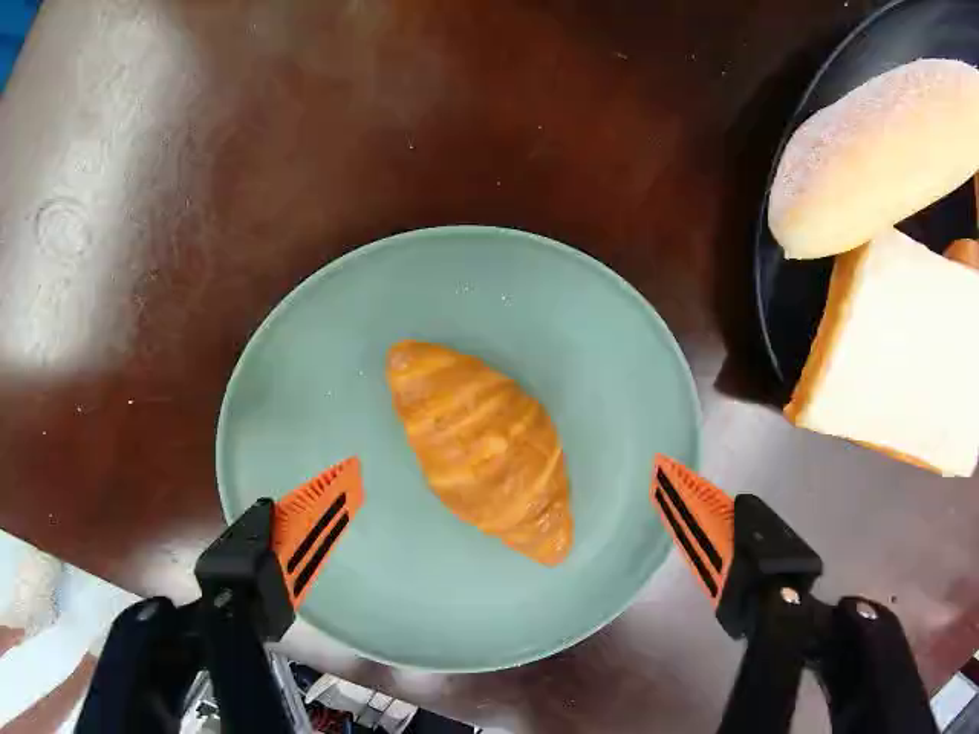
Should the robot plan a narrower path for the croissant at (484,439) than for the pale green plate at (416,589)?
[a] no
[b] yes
b

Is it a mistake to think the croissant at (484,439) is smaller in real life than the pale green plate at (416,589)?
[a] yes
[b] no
b

